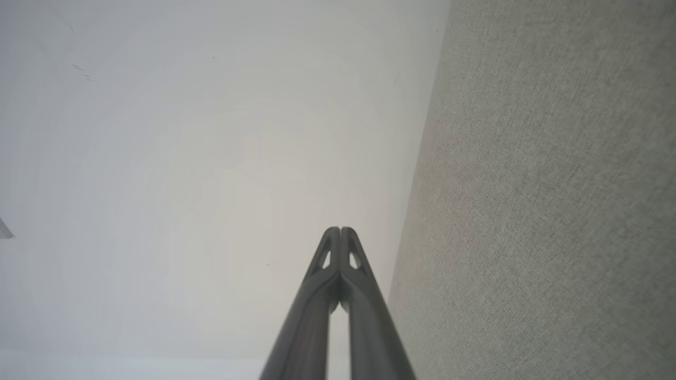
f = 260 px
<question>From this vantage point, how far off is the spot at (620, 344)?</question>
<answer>109 millimetres</answer>
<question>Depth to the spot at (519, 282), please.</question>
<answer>170 millimetres</answer>
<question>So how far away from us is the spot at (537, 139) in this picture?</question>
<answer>156 millimetres</answer>
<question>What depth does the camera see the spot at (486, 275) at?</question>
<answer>205 millimetres</answer>
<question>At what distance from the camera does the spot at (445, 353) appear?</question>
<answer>280 millimetres</answer>
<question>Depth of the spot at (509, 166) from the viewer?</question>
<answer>181 millimetres</answer>
